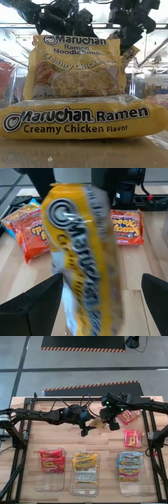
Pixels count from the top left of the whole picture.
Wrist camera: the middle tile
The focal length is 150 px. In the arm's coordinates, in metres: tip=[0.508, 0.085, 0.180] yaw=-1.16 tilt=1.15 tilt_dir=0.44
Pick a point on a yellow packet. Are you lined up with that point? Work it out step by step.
Yellow packet: pixel (80, 256)
Where the gripper would land if lowered straight down: (102, 279)
Gap right in the image ≈ -0.013 m
Gap up in the image ≈ -0.005 m (measured parallel to the ground, though from here the point appears above the landing spot)
Image right, in the arm's axes = (cos(yaw), sin(yaw)) = (cos(-1.16), sin(-1.16)) = (0.399, -0.917)
Image up, in the arm's axes = (-sin(yaw), cos(yaw)) = (0.917, 0.399)
Move = gap right * image right + gap up * image up = -0.013 * (0.399, -0.917) + (-0.005) * (0.917, 0.399) = (-0.010, 0.010) m
Target = tip + move = (0.508, 0.085) + (-0.010, 0.010) = (0.498, 0.095) m
Distance to move = sqrt((-0.010)^2 + 0.010^2) = 0.014 m
Lined up (within 0.02 m)? 0.014 < 0.02, so yes
